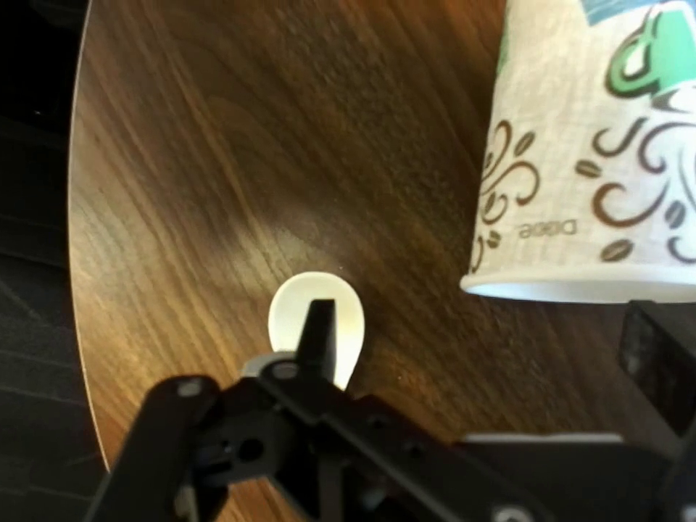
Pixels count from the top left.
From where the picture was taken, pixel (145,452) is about 91mm away.
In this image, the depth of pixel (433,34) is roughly 219mm.
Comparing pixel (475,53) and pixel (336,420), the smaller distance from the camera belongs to pixel (336,420).
